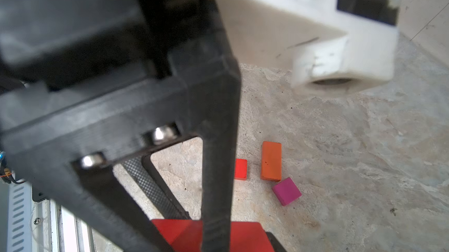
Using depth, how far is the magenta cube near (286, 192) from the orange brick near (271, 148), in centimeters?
about 7.0 centimeters
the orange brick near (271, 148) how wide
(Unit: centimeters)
about 3.2 centimeters
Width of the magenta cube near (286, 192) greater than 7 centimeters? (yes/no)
no
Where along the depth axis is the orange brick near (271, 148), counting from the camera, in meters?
about 0.296 meters
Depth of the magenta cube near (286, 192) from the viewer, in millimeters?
about 267 millimeters
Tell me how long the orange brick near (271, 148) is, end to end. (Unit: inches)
about 2.4 inches
